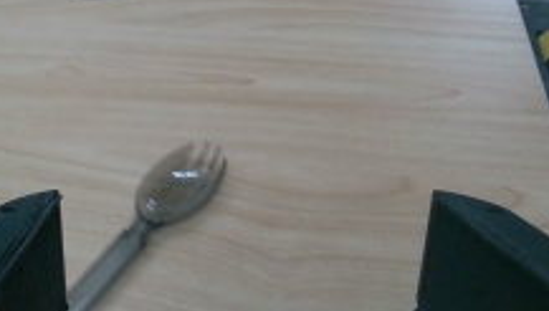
Q: Does this frame include the grey metal spork? Return JSON.
A: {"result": true}
